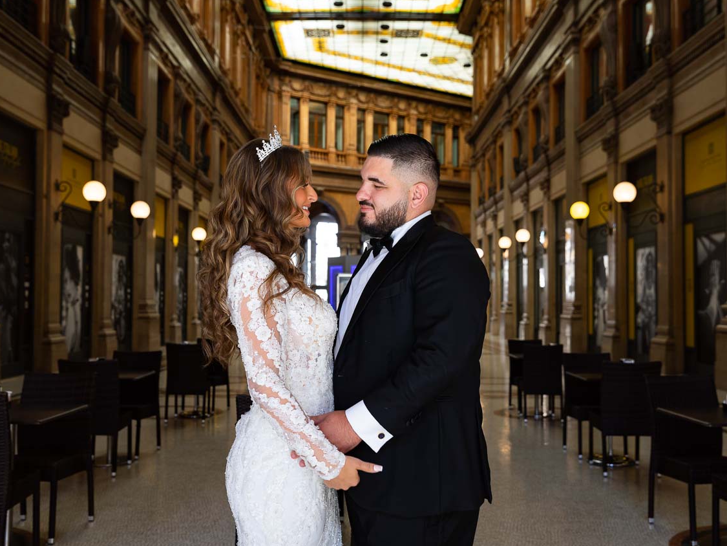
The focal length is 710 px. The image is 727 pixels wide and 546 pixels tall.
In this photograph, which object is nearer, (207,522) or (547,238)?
(207,522)

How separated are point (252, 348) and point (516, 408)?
278 inches

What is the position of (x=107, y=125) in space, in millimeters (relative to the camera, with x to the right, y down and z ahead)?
(-4180, -2402, 11646)

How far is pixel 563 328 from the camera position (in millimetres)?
14094

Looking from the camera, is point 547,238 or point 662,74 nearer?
point 662,74

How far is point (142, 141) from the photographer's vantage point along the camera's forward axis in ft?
45.0

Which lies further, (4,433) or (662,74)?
(662,74)

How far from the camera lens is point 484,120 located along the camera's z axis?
23.9 m

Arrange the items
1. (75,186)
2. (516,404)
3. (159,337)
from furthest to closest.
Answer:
(159,337), (75,186), (516,404)

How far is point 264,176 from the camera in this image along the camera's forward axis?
2.00 metres

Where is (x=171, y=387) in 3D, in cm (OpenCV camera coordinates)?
(-207, 123, 767)

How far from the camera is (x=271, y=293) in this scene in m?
1.91

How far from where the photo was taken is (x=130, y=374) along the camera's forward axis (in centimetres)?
619

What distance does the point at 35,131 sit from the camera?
9420mm

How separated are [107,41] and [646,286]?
31.2 feet

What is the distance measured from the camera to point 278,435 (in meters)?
1.95

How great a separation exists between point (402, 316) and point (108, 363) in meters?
4.16

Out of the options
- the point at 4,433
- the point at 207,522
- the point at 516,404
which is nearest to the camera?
the point at 4,433

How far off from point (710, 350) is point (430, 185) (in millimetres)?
8222

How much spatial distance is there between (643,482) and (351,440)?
4042 mm

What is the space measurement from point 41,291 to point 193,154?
30.0ft

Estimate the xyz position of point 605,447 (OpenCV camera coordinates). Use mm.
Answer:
(1772, 1282, 5181)

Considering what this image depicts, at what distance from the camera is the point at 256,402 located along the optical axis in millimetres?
1932
